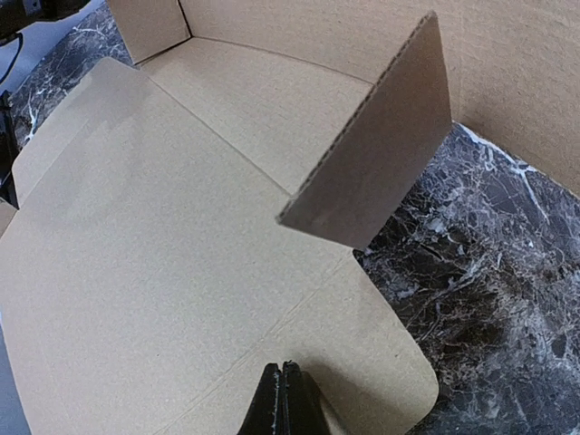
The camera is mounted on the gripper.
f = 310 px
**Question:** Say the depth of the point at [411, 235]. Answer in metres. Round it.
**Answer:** 0.20 m.

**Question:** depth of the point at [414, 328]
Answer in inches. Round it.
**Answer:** 7 in.

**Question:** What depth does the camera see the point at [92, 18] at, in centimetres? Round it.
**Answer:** 42 cm.

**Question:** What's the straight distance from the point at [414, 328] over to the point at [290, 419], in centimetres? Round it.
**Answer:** 14 cm.

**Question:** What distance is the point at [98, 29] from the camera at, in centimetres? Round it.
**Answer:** 39 cm.

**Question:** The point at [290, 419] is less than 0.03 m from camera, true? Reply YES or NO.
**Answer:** NO.

